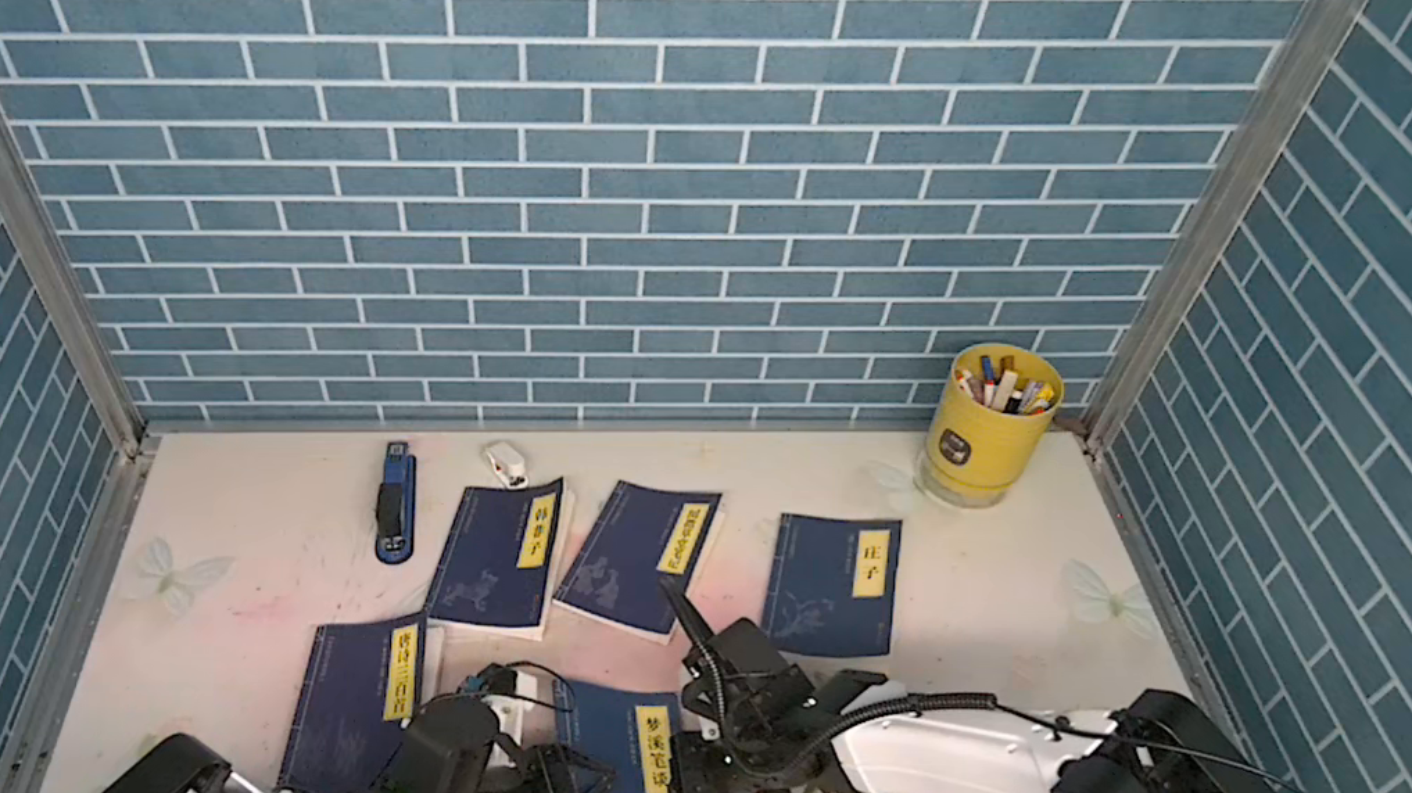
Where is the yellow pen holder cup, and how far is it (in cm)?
(986, 423), 106.8 cm
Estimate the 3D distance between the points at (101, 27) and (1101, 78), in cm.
90.3
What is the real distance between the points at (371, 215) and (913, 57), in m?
0.541
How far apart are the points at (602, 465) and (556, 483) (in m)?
0.097
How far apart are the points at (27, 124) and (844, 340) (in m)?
0.872
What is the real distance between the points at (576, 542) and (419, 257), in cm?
34.9
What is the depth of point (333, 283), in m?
1.110
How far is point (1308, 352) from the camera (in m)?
0.925
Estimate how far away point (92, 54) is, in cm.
91.7
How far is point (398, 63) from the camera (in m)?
0.924
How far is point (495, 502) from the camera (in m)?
1.147
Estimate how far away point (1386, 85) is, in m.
0.843
